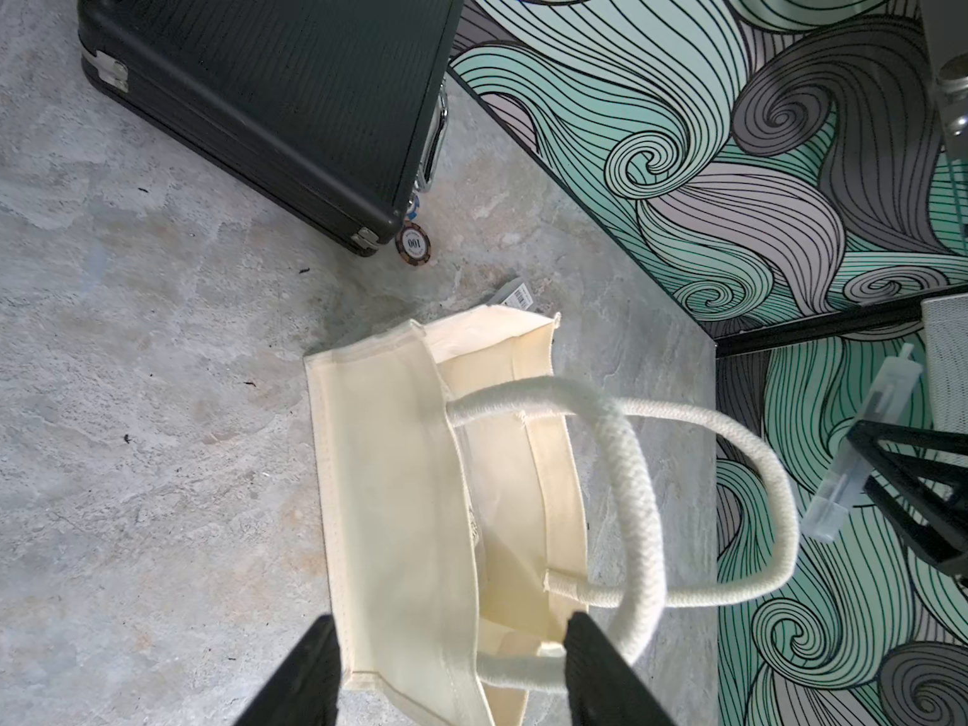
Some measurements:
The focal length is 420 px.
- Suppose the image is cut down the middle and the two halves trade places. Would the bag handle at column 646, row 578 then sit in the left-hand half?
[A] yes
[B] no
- [A] yes
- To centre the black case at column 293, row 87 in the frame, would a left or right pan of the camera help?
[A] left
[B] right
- [A] left
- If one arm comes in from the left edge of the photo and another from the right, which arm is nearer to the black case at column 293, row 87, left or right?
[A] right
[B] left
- [B] left
